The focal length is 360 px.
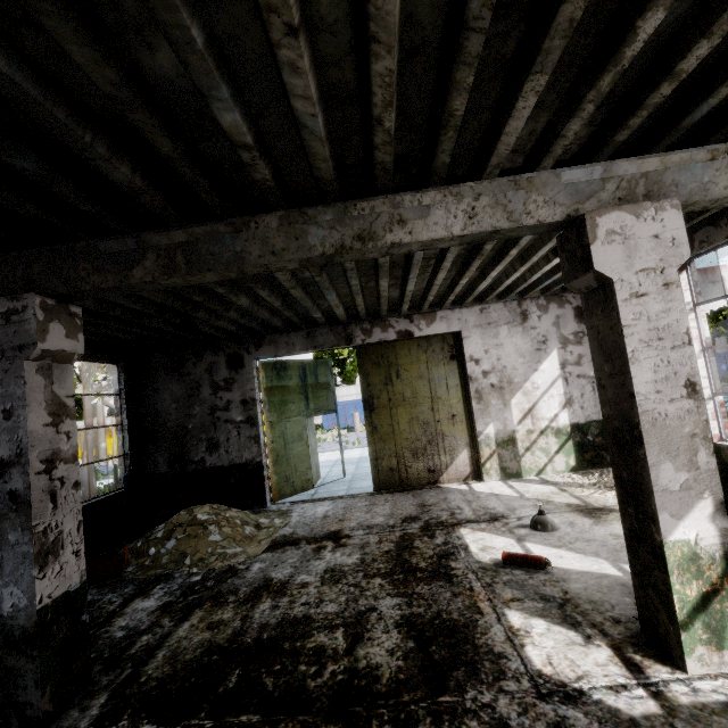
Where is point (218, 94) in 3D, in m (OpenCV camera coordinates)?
(-0.89, -1.66, 2.24)

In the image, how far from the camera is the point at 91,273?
140 inches

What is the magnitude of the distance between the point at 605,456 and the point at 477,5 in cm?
986

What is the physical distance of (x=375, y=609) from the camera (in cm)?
438

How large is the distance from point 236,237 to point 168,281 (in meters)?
0.86

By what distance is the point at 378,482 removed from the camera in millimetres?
9562

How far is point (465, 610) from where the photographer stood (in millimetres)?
4133

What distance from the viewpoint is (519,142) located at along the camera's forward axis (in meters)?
3.34

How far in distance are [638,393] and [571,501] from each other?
4955mm

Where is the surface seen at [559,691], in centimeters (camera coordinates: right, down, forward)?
(158, 264, 294)

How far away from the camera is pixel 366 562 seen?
562 cm

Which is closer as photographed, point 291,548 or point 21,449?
point 21,449

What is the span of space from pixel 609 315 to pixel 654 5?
212cm

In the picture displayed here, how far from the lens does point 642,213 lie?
3.23 metres

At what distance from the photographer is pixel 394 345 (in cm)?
981

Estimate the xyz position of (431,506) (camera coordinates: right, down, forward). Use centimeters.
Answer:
(145, 307, 782)

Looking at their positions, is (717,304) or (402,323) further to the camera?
(717,304)

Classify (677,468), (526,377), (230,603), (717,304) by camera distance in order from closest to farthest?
(677,468), (230,603), (526,377), (717,304)

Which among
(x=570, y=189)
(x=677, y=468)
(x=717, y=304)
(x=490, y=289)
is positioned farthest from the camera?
(x=717, y=304)

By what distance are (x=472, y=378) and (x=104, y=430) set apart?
2924 cm

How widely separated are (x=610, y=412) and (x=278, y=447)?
8.30 meters

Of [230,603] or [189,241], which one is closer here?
[189,241]

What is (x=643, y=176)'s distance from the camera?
3.29 meters
